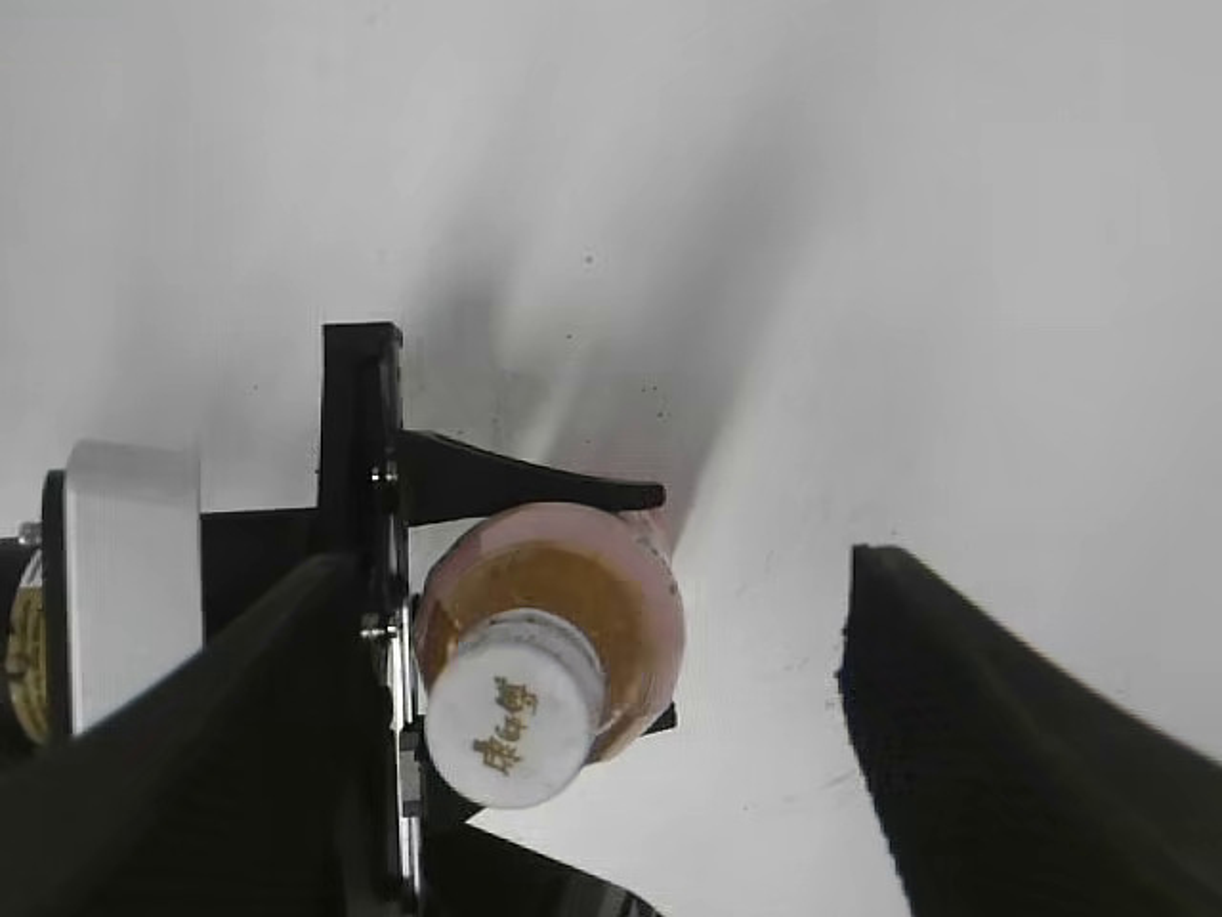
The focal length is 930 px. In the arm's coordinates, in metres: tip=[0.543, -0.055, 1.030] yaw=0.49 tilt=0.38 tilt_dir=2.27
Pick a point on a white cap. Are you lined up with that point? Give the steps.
White cap: pixel (516, 698)
Going straight down, the gripper lands at: (637, 493)
Offset right in the picture ~ -0.018 m
Offset up in the picture ~ -0.022 m
Picture right, in the arm's axes = (cos(yaw), sin(yaw)) = (cos(0.49), sin(0.49)) = (0.882, 0.471)
Picture up, in the arm's axes = (-sin(yaw), cos(yaw)) = (-0.471, 0.882)
Move = offset right * picture right + offset up * picture up = -0.018 * (0.882, 0.471) + (-0.022) * (-0.471, 0.882) = (-0.006, -0.028) m
New position = tip + move = (0.543, -0.055) + (-0.006, -0.028) = (0.537, -0.083) m
Length of the move = sqrt((-0.006)**2 + (-0.028)**2) = 0.029 m
Lined up (within 0.02 m)? 0.029 >= 0.02, so no
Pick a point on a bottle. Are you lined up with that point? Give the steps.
Bottle: pixel (548, 621)
Going straight down, the gripper lands at: (637, 493)
Offset right in the picture ~ -0.014 m
Offset up in the picture ~ -0.014 m
Picture right, in the arm's axes = (cos(yaw), sin(yaw)) = (cos(0.49), sin(0.49)) = (0.882, 0.471)
Picture up, in the arm's axes = (-sin(yaw), cos(yaw)) = (-0.471, 0.882)
Move = offset right * picture right + offset up * picture up = -0.014 * (0.882, 0.471) + (-0.014) * (-0.471, 0.882) = (-0.006, -0.019) m
New position = tip + move = (0.543, -0.055) + (-0.006, -0.019) = (0.537, -0.074) m
Length of the move = sqrt((-0.006)**2 + (-0.019)**2) = 0.01992 m
Lined up (within 0.02 m)? 0.01992 < 0.02, so yes
